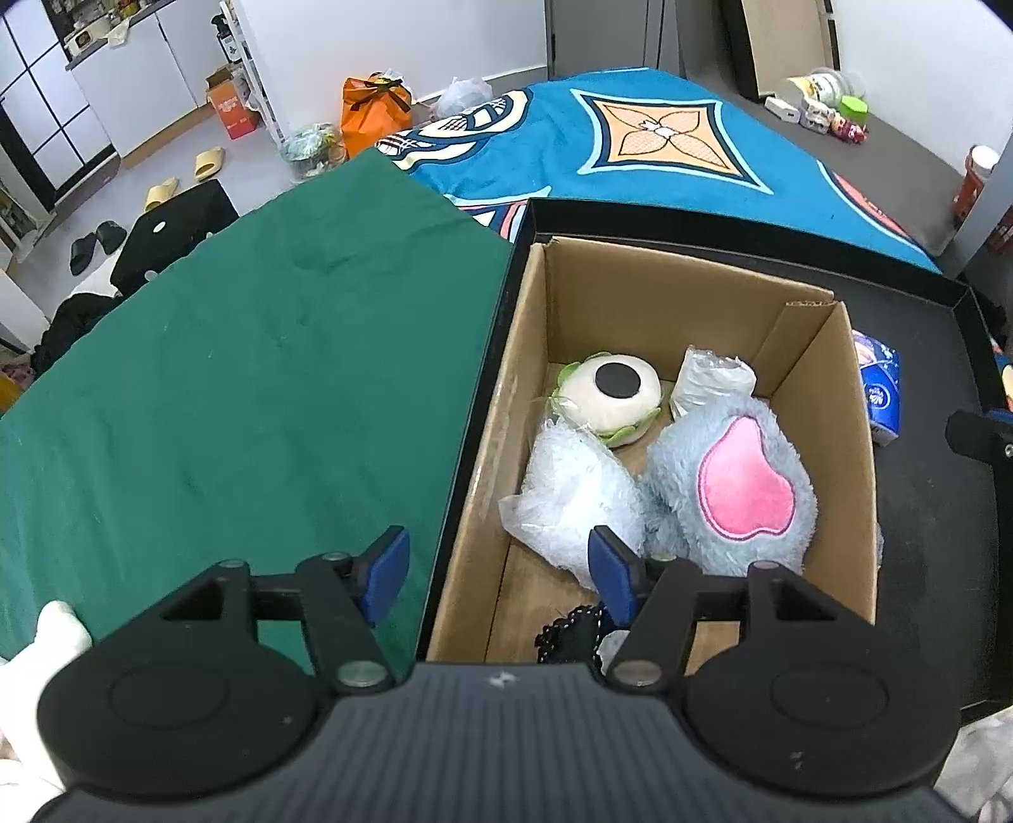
### open gripper how much for the burger plush seen at (611,393)? Reply in plain English.
Something like 5.3 cm.

